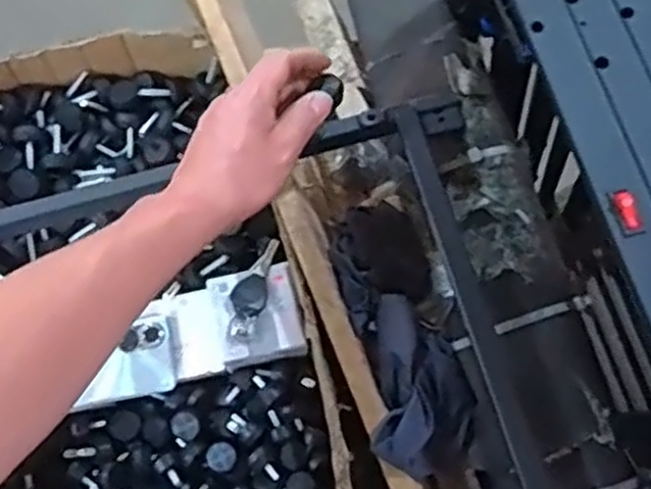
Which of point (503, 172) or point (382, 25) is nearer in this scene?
point (503, 172)

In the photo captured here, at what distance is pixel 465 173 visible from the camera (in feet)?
2.138

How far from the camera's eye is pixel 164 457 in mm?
695

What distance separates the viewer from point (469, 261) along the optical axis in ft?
2.027

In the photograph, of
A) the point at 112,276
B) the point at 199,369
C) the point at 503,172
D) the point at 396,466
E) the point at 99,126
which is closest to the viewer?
the point at 112,276

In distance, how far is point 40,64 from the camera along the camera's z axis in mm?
755

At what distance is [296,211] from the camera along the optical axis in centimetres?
65.4

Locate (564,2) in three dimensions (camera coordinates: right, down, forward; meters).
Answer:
(0.157, -0.159, 0.483)

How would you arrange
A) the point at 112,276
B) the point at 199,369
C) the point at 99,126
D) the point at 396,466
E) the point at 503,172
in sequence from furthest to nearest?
the point at 99,126
the point at 199,369
the point at 503,172
the point at 396,466
the point at 112,276

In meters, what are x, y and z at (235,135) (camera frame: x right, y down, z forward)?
(-0.063, -0.076, 0.510)

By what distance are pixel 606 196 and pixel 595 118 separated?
5.2 centimetres

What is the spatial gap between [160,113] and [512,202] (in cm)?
38.9

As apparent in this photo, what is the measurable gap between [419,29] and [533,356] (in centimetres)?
31.9

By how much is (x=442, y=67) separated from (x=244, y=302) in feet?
0.935

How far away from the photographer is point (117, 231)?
0.472 m

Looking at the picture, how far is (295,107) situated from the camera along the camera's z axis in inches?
21.56

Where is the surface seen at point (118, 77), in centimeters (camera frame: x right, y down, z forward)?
(-22.5, -18.2, 79.9)

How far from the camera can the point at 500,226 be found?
63.2 cm

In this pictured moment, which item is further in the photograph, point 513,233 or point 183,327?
point 183,327

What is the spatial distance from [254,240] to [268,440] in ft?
0.650

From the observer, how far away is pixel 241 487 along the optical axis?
2.299 ft

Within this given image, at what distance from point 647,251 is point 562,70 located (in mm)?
126
